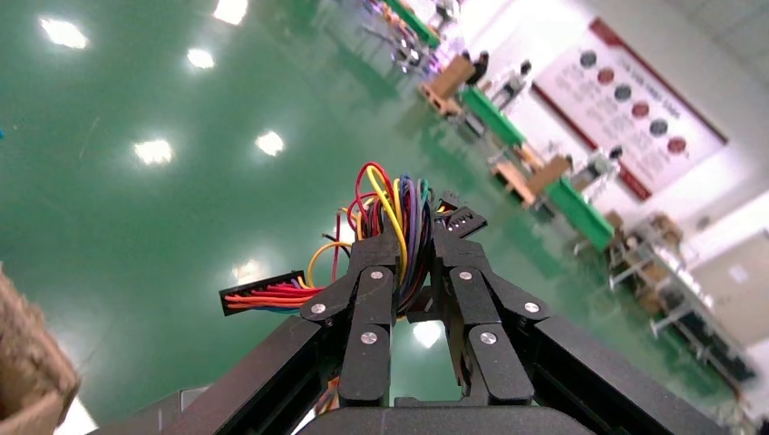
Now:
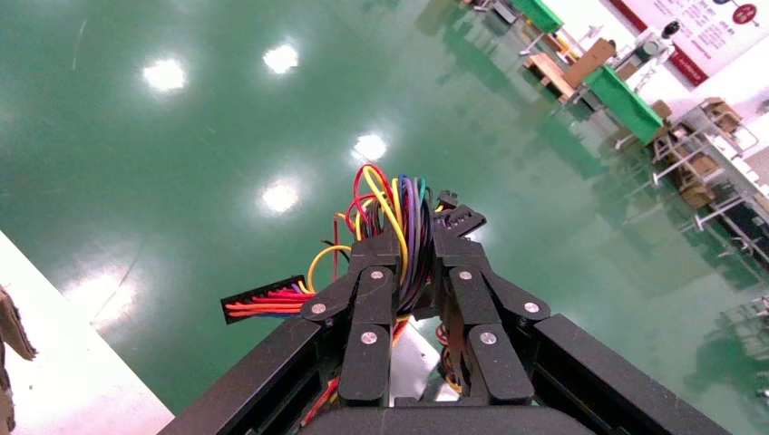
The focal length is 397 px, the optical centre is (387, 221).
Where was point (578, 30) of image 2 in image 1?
[540, 144]
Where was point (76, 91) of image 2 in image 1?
[79, 177]
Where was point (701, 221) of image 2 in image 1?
[655, 327]
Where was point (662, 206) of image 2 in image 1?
[620, 310]
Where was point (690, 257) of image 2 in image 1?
[648, 362]
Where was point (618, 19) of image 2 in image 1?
[574, 138]
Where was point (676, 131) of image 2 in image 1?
[628, 240]
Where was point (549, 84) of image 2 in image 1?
[513, 190]
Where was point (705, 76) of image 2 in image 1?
[650, 194]
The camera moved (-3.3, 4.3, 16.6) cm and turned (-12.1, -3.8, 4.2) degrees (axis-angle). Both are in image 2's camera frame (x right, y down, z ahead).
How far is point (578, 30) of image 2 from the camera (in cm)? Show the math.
Match in image 1: (540, 144)
Lens distortion: small
Corrected for the turn = (540, 144) rotated by (12.1, 3.8, -4.2) degrees = (573, 35)
Disparity in x = 573 - 578 = -5 px, too small to triangulate
Estimated depth ≈ 689.9 cm
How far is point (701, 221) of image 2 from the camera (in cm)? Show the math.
Match in image 1: (655, 327)
Lens distortion: small
Corrected for the turn = (655, 327) rotated by (12.1, 3.8, -4.2) degrees = (691, 223)
Disparity in x = 691 - 701 = -10 px
Pixels from centre = 691 - 387 = 304 px
Depth = (focal length · move right - pixels from centre · move ahead) / disparity = (397 · (-3.3) - 304 · 16.6) / (-10) = (-1310.1 - 5046.4) / (-10) = -6356.5 / (-10) = 635.6 cm
